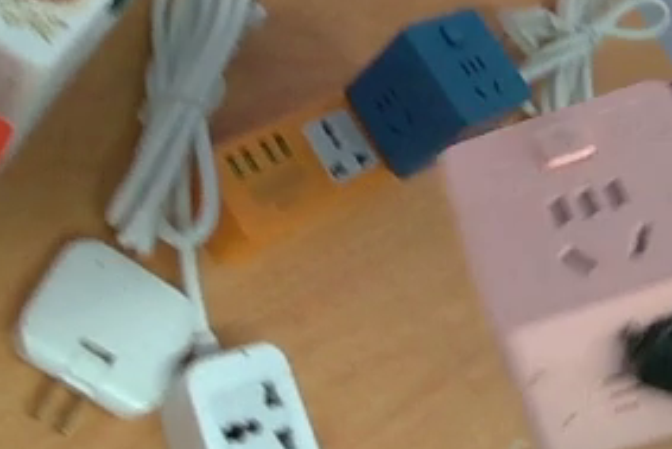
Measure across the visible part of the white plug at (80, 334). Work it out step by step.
Physical size ≈ 6.4 cm
Opposite edges: (29, 301), (165, 388)
Apparent size = √((165 - 29)² + (388 - 301)²) = 161 px
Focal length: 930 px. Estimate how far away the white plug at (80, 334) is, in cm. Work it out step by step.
Distance from the camera = focal length × physical size / apparent size = 930 × 6.4 / 161 = 37.0 cm
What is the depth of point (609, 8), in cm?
67.9
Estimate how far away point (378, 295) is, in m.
0.473
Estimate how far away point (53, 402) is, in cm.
36.3
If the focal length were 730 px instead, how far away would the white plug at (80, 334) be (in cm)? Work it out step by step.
Distance from the camera = focal length × physical size / apparent size = 730 × 6.4 / 161 = 29.0 cm
